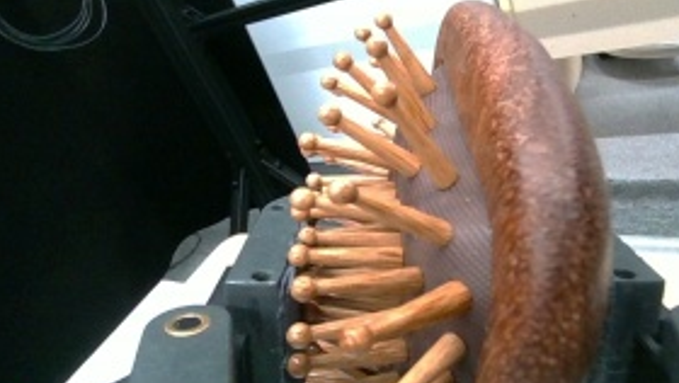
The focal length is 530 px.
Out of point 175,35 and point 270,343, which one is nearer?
point 270,343

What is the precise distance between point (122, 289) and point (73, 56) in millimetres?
610

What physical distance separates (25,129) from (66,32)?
24.8cm

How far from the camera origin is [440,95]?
9.0cm

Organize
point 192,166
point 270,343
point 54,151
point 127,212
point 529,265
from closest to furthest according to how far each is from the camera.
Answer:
point 529,265 < point 270,343 < point 54,151 < point 127,212 < point 192,166

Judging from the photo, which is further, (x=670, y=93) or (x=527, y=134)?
(x=670, y=93)

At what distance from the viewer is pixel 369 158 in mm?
95

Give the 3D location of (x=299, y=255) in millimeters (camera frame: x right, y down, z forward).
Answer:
(-6, 11, 87)

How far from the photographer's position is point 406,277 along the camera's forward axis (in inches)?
3.31

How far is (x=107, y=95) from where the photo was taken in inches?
54.06

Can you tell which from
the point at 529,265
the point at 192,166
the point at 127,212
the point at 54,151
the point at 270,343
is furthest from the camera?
the point at 192,166

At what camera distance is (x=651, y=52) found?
1.579 metres

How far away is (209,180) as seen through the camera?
161.4 cm

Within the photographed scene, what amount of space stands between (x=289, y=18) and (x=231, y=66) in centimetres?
25.6

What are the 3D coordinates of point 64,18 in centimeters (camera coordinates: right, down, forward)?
(-65.0, -41.1, 129.2)

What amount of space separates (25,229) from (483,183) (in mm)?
1409

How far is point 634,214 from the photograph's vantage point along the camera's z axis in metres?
1.210

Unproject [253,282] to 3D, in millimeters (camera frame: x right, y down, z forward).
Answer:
(-13, 14, 81)

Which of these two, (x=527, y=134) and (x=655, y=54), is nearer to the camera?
(x=527, y=134)

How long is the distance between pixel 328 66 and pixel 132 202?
672 millimetres

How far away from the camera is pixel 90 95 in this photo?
1347 millimetres

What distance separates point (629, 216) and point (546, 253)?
133.3 cm

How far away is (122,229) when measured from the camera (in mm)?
1438
